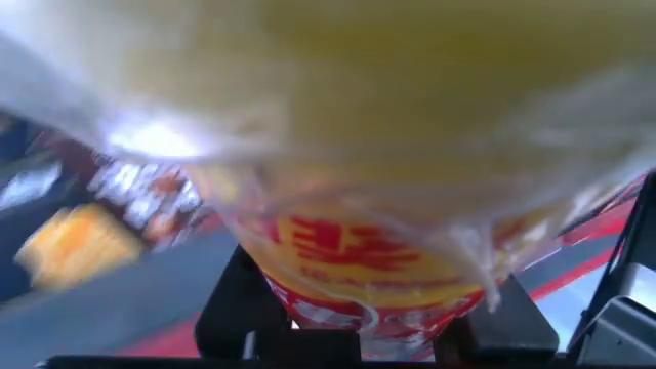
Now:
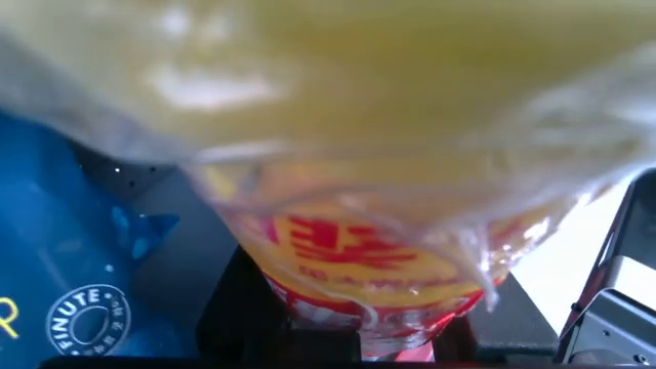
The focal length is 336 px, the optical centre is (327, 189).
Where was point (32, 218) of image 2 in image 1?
out of view
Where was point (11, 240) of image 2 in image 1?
out of view
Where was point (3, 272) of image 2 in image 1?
out of view
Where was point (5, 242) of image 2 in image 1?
out of view
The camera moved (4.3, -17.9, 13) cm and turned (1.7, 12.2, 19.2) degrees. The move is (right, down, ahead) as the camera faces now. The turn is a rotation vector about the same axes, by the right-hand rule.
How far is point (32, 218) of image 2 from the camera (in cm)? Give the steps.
Match in image 1: out of view, so can't triangulate
Depth: about 13.2 cm
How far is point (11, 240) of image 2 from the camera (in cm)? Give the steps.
Match in image 1: out of view, so can't triangulate
Depth: about 12.6 cm
